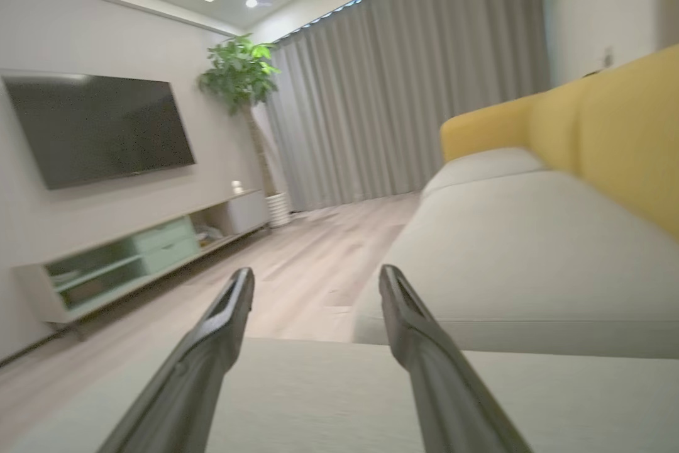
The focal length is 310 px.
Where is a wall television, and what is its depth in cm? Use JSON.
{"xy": [99, 126], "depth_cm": 209.4}
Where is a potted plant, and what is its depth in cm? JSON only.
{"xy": [239, 69], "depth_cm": 291.5}
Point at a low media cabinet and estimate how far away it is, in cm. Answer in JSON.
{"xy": [148, 257], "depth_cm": 206.4}
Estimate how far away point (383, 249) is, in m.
1.895
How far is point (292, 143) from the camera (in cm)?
390.7
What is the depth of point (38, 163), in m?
1.787
